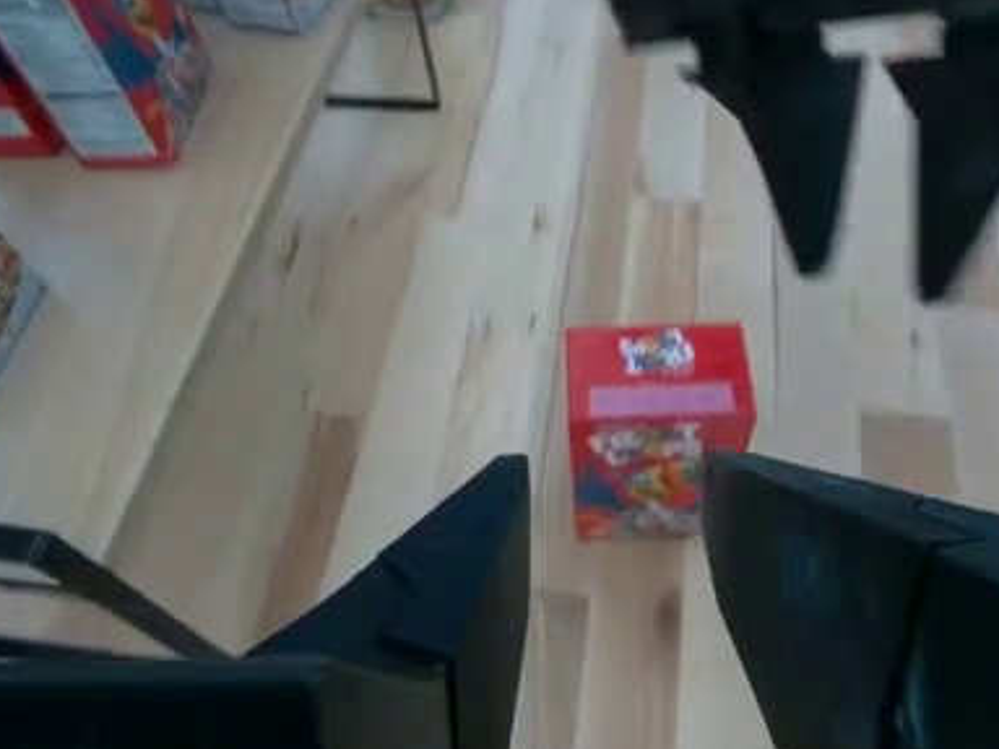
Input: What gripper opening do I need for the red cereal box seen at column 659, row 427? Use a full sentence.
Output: A gripper closing on the red cereal box seen at column 659, row 427 needs an opening of about 7.1 centimeters.
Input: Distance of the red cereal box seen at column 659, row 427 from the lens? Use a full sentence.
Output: The distance between the camera and the red cereal box seen at column 659, row 427 comes out to 32.6 centimeters.
